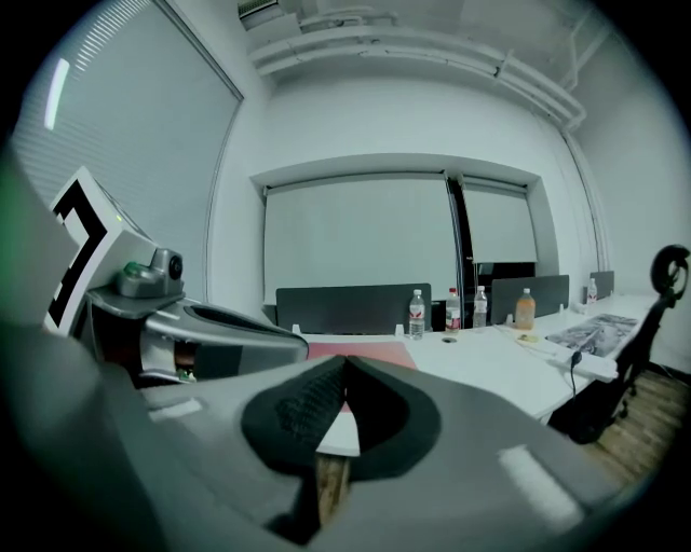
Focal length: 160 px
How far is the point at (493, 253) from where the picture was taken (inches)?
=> ~35.5 inches
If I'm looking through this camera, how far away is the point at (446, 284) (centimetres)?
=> ~91.0 centimetres
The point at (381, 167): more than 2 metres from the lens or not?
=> no
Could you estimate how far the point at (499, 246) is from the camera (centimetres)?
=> ~89.7 centimetres
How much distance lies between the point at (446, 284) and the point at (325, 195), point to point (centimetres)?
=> ~94.9 centimetres
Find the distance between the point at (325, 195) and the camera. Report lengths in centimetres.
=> ~99.9 centimetres
